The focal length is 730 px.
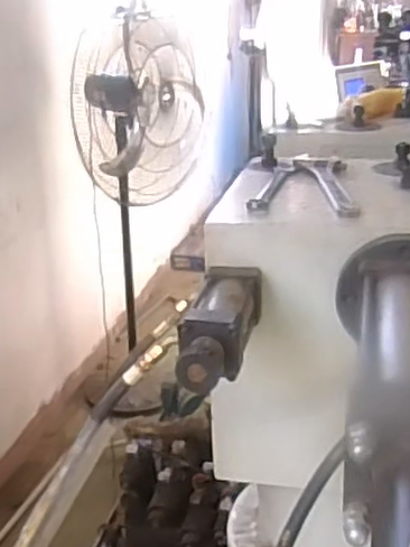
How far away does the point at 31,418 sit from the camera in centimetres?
275.7

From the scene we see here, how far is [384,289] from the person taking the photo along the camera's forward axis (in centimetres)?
86.2

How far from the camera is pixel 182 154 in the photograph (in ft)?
9.545

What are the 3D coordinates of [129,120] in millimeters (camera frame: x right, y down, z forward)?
(-269, -547, 2651)

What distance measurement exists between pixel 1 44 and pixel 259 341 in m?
1.835

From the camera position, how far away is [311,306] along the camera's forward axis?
37.23 inches

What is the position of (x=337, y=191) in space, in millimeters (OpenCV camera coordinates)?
(189, -117, 1037)

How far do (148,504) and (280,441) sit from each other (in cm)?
70.0

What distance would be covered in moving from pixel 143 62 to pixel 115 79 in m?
0.115

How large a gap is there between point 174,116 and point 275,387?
76.19 inches

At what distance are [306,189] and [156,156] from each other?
1835mm

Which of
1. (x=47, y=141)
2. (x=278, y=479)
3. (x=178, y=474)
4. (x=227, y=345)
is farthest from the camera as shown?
(x=47, y=141)

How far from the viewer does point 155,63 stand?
103.80 inches

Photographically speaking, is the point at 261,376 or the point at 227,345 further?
the point at 261,376

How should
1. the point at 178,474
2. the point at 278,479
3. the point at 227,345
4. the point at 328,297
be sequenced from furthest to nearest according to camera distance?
the point at 178,474
the point at 278,479
the point at 328,297
the point at 227,345

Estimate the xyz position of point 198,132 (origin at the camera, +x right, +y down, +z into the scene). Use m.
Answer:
(-0.022, -0.553, 2.905)

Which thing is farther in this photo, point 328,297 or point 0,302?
point 0,302

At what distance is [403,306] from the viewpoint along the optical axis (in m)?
0.811

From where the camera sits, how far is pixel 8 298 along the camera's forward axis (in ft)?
8.183

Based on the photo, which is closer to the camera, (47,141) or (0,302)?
(0,302)

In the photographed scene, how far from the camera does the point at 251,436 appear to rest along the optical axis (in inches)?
40.85

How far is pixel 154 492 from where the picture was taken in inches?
64.05

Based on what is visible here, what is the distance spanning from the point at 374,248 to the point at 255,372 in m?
0.249
